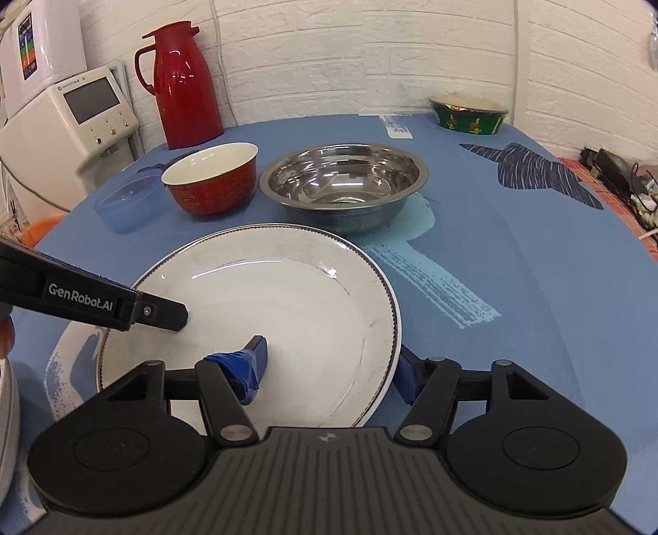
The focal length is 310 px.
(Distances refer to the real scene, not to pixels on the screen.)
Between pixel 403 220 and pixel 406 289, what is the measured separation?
8.8 cm

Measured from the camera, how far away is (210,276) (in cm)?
18.9

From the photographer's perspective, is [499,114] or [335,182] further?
[499,114]

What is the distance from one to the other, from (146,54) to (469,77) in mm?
787

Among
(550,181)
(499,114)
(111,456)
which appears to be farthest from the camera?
(499,114)

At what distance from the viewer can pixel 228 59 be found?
558mm

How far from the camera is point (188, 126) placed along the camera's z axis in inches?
22.06

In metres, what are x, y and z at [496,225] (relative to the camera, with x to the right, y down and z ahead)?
(0.153, -0.041, 0.253)

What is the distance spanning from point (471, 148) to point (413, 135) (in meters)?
0.11

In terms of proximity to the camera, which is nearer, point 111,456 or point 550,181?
point 111,456

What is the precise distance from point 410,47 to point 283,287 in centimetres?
62.0

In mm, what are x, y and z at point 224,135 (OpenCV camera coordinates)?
(-235, -298, 607)

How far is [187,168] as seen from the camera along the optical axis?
0.32 metres

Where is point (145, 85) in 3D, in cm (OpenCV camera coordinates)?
(-41.2, -41.1, 49.9)

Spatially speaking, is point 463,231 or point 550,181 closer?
point 463,231

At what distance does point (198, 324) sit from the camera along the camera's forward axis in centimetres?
16.5

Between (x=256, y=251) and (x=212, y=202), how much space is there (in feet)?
0.39

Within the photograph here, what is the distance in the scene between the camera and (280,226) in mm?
193

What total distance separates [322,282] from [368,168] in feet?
0.53

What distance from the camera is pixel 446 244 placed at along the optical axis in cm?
23.9

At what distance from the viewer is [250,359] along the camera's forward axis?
0.11 metres

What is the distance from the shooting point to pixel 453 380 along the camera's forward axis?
0.08 meters

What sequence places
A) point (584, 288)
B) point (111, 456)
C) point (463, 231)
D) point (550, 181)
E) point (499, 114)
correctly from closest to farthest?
point (111, 456) < point (584, 288) < point (463, 231) < point (550, 181) < point (499, 114)
